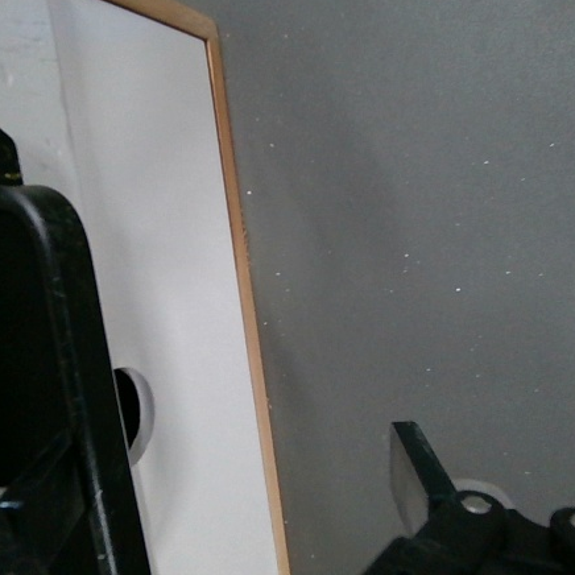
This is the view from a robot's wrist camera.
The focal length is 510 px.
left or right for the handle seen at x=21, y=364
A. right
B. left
B
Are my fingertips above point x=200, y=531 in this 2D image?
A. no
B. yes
B
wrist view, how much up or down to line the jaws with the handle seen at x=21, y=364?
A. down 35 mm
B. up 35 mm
B
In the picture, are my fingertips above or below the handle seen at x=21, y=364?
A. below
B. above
A
